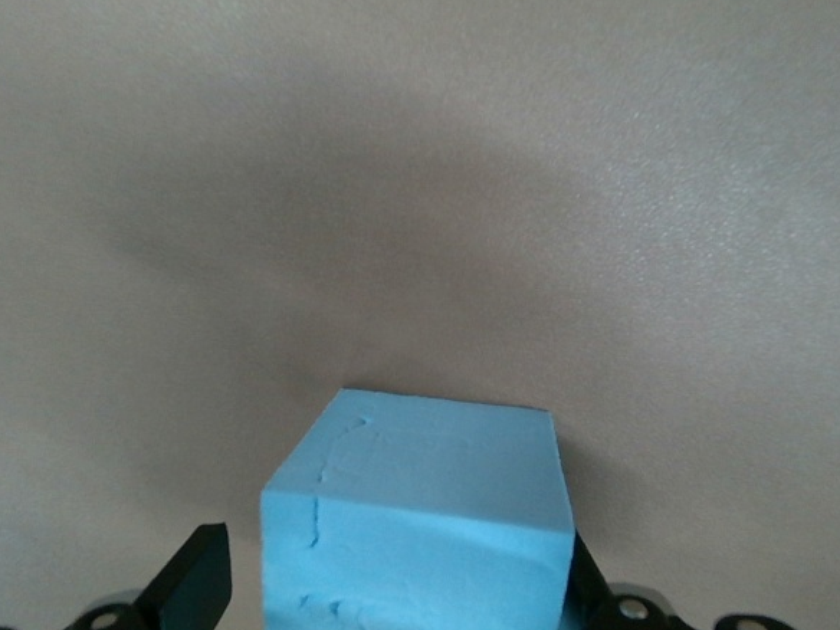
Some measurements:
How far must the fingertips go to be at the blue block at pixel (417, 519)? 0.066 m
